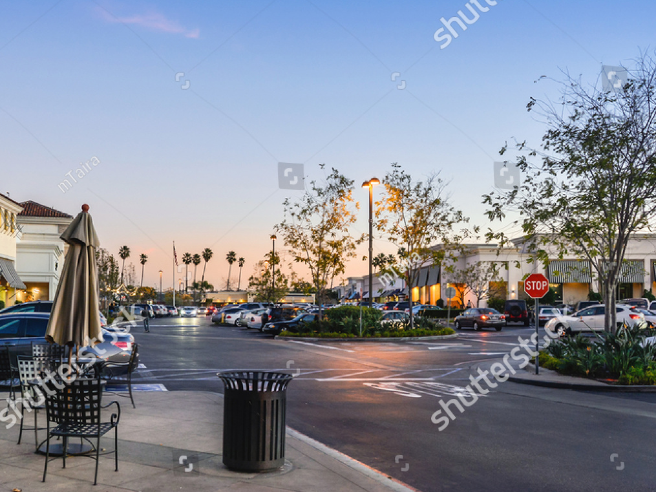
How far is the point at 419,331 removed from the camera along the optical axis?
3833cm

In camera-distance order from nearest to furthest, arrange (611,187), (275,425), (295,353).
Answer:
(275,425) < (611,187) < (295,353)

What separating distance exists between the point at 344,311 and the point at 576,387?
70.5ft

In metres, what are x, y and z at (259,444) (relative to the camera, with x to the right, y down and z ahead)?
(-0.74, 2.12, 7.99)

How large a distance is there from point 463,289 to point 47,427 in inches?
2657

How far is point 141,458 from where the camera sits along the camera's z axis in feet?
28.2

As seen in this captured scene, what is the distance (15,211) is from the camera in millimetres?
54734

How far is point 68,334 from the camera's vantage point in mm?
9700

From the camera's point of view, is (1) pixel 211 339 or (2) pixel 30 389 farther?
(1) pixel 211 339

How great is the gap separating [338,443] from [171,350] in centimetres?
1854

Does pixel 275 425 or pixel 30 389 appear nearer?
pixel 275 425

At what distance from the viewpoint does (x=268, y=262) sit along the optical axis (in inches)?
2527

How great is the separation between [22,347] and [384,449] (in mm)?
8559

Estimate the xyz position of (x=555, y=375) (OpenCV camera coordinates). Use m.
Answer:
(5.66, 3.23, 19.02)

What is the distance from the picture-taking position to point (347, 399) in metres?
15.0

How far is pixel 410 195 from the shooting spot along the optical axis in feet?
136

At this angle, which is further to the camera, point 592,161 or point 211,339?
point 211,339

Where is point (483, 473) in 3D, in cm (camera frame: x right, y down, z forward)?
(177, 259, 873)

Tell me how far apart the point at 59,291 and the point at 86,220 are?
3.35ft

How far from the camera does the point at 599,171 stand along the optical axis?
20285mm

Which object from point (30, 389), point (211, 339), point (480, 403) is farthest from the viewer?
point (211, 339)

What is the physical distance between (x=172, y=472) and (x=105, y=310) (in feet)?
187

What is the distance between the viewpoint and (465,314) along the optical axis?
5140cm
